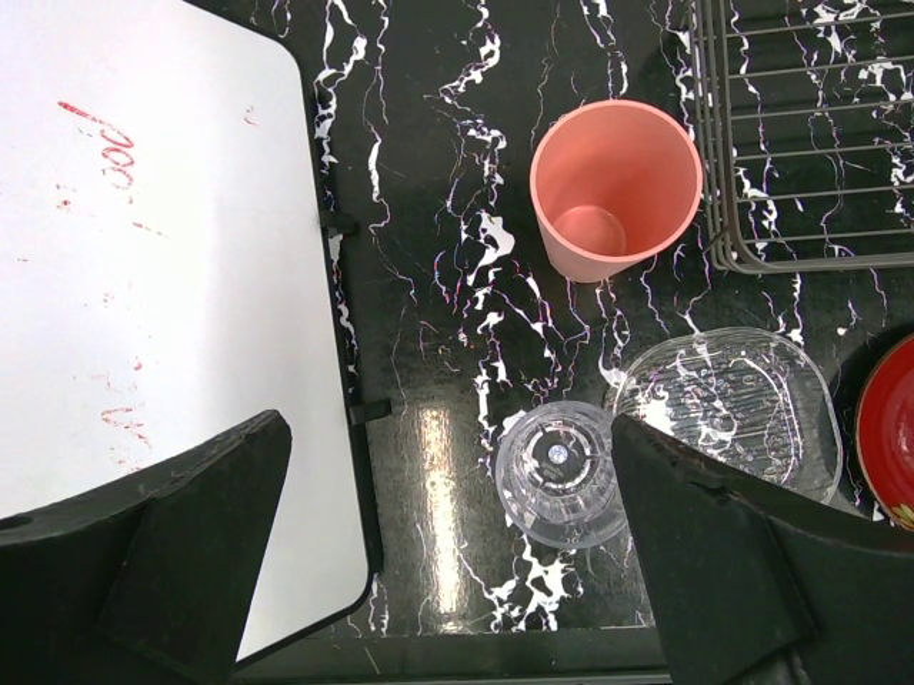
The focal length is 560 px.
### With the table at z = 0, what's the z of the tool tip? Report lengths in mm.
266 millimeters

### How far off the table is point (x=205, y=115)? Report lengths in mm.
94 millimeters

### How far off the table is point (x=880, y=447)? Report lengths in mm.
21 millimeters

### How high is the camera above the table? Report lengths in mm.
415 millimeters

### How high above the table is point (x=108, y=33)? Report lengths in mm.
139 millimeters

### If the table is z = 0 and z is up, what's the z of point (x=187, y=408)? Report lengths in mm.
119 millimeters

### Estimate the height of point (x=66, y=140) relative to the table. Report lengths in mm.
161 millimeters

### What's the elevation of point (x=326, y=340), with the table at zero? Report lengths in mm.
31 millimeters

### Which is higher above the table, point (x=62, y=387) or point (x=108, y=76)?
point (x=62, y=387)

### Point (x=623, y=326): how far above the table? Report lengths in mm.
0 millimeters

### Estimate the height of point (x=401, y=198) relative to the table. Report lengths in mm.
0 millimeters

